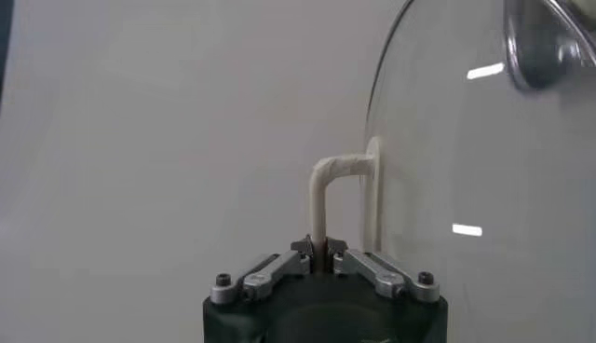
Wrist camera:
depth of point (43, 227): 684 millimetres
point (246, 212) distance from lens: 609 millimetres
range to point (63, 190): 679 millimetres
